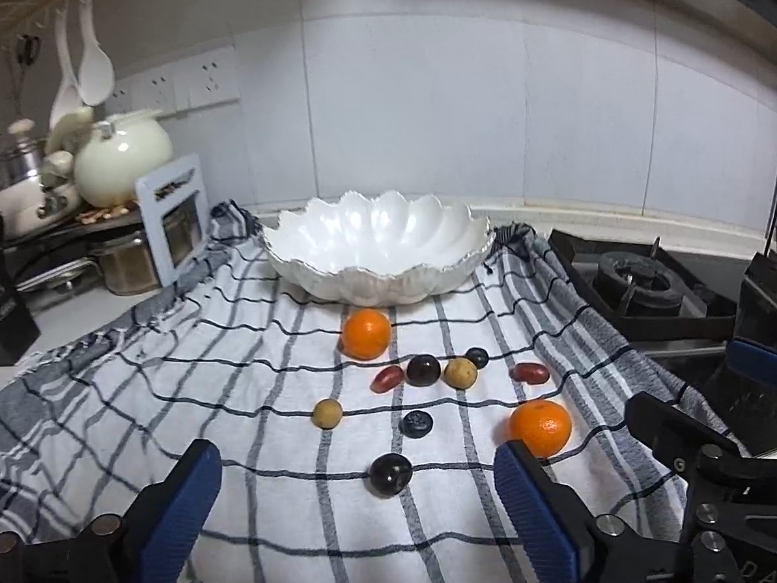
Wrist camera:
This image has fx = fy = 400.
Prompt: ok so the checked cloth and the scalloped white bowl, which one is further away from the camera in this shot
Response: the scalloped white bowl

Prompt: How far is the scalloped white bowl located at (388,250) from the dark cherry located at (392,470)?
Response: 14.7 inches

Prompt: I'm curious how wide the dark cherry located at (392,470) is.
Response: 1.1 inches

